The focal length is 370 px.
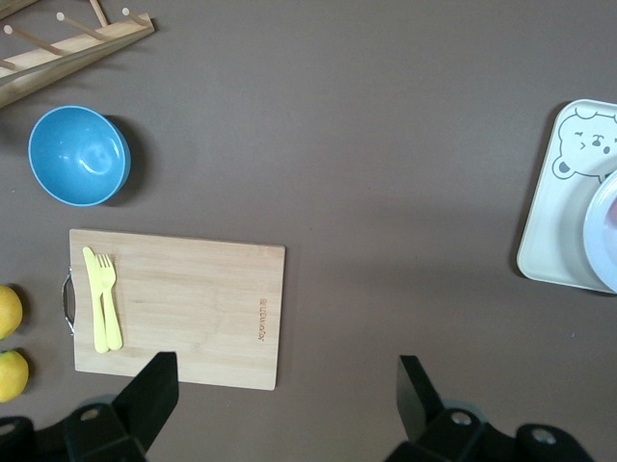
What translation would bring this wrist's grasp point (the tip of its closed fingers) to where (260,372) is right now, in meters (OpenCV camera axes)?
(-0.071, 0.160, 0.437)

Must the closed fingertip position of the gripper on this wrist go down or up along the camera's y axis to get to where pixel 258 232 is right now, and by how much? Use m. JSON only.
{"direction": "up", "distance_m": 0.066}

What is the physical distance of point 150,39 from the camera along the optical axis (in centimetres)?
52.8

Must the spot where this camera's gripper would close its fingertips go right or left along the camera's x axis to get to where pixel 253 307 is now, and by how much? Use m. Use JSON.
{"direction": "left", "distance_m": 0.080}

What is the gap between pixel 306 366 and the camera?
1.996 ft

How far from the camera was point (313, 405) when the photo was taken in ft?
2.037

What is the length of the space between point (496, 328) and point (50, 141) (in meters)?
0.719

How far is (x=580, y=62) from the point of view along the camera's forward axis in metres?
0.519

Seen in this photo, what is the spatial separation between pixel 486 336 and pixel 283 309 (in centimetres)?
32.5

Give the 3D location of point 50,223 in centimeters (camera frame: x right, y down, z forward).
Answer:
(-40.7, -1.8, 57.7)

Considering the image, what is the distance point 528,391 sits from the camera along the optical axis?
1.987ft

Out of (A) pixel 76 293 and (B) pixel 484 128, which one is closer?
(B) pixel 484 128

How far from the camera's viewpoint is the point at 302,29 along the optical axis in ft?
1.706

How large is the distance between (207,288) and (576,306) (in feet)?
1.887

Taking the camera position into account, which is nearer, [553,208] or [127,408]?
[127,408]

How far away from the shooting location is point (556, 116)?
1.746ft

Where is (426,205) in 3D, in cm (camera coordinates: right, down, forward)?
(17.2, -4.5, 55.9)

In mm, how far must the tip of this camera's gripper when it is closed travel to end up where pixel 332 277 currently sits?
419

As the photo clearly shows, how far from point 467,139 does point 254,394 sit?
0.522 m

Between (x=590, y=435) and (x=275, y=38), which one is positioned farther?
(x=590, y=435)

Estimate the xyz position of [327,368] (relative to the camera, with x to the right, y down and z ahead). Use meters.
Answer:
(0.026, 0.217, 0.608)

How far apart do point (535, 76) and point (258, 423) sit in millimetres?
688

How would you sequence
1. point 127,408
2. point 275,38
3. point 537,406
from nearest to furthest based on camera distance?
point 127,408 < point 275,38 < point 537,406

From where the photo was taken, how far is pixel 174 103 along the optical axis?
1.778 ft

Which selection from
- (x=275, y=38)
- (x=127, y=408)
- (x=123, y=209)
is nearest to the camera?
(x=127, y=408)

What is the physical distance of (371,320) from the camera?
59.2cm

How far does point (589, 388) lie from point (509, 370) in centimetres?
13.4
